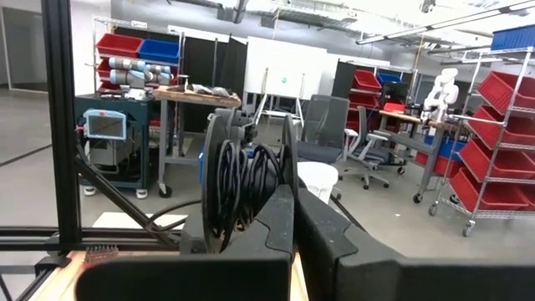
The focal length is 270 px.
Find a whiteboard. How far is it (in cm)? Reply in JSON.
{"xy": [290, 59], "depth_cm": 477.2}
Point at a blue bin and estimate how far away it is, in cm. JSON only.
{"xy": [156, 50], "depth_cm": 343.6}
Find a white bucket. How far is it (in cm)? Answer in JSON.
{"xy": [318, 174], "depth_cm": 190.6}
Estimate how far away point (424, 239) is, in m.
2.392
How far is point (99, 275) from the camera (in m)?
0.035
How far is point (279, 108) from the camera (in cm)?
514.6
